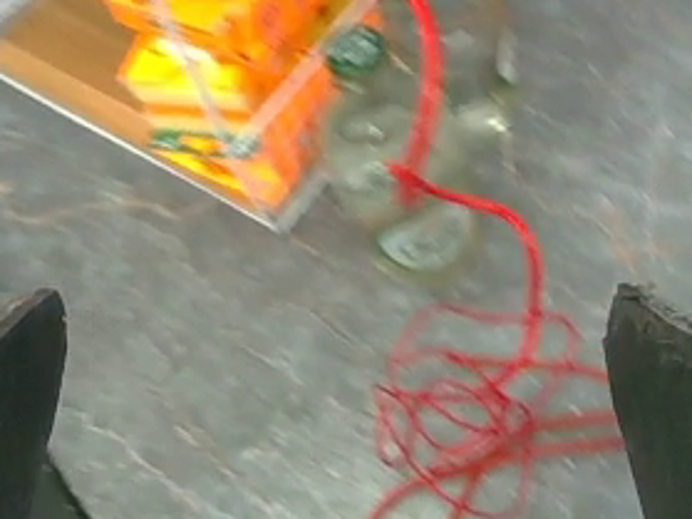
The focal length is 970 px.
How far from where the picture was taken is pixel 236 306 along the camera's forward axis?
1.809 ft

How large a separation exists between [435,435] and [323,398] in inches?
2.47

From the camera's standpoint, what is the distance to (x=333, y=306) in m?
0.536

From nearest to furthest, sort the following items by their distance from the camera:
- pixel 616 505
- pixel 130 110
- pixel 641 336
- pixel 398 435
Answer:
pixel 641 336 < pixel 616 505 < pixel 398 435 < pixel 130 110

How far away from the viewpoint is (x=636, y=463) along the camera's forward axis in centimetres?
13.9

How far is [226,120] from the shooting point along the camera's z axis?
20.71 inches

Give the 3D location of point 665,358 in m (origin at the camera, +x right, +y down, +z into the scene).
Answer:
(0.041, 0.013, 0.125)

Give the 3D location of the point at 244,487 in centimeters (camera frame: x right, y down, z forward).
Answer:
(-5.2, 11.5, 49.9)

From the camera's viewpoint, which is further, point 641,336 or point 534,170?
point 534,170

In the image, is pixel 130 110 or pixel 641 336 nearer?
pixel 641 336

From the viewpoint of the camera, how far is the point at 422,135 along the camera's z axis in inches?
17.40

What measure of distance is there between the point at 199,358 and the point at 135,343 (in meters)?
0.042

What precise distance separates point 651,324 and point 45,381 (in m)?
0.086

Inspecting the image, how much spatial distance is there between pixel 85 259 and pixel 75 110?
0.117 m

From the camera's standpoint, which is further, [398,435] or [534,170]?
[534,170]

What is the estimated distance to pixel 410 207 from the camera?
44.9 cm

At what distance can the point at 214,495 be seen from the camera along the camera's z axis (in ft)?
1.644

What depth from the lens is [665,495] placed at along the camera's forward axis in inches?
4.99

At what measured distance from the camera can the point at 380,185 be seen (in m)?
0.440

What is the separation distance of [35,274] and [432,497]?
0.284m

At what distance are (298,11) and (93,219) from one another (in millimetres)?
206

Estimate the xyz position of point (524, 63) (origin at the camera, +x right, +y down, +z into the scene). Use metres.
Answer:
(0.108, -0.119, 0.582)

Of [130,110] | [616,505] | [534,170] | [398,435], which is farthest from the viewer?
[130,110]
